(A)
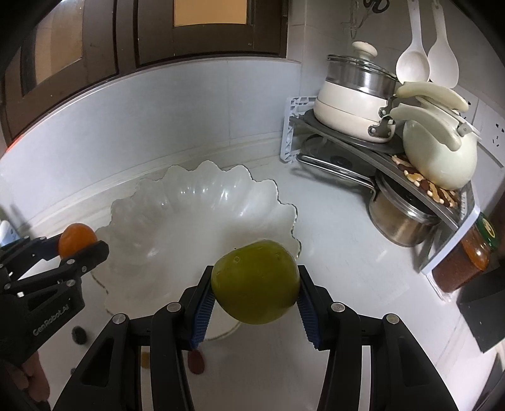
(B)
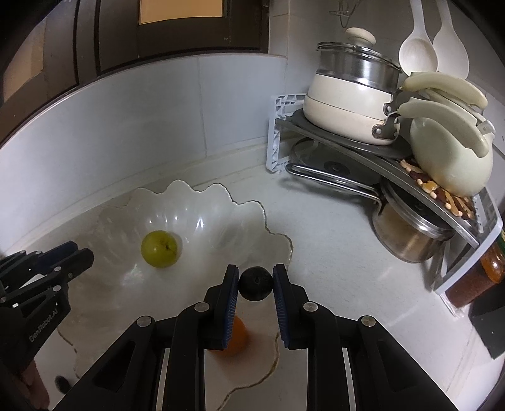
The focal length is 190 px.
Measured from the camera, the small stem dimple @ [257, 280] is 10.9 cm away.
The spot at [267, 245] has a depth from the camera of 21.0 cm.
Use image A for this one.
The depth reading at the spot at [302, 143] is 43.4 cm.
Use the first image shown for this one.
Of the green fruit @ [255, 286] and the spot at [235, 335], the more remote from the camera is the spot at [235, 335].
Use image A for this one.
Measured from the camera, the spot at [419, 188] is 20.8 cm away.
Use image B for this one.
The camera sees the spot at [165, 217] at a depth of 25.5 cm.
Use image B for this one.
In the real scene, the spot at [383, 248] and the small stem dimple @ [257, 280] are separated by 26.5 cm, point to point.
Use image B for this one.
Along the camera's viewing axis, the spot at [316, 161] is 39.0 cm out.
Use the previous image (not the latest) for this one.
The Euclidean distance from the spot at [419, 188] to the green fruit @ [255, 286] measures 28.0 cm.
